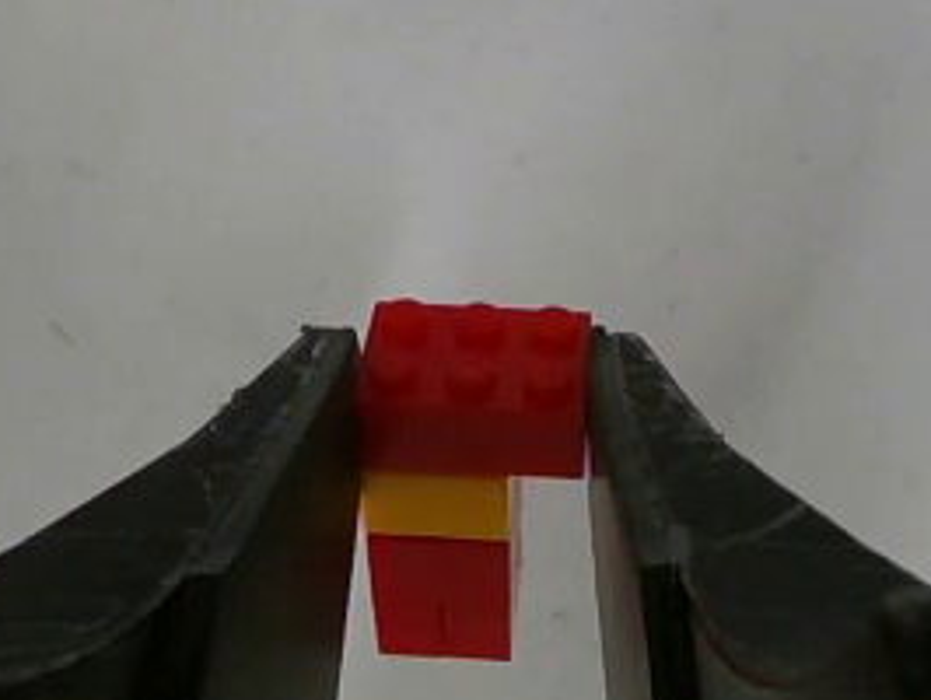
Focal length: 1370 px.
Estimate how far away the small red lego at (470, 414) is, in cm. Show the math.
True span: about 1.8 cm
Edge pixels: (468, 475), (476, 304)
Span in the image = sqrt((476 - 468)^2 + (475 - 304)^2) = 171 px
Depth = focal length * true span / span in the image = 1370 * 1.8 / 171 = 14.4 cm
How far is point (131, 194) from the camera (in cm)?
21.9
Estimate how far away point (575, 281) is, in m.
0.22
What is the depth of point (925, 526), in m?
0.23
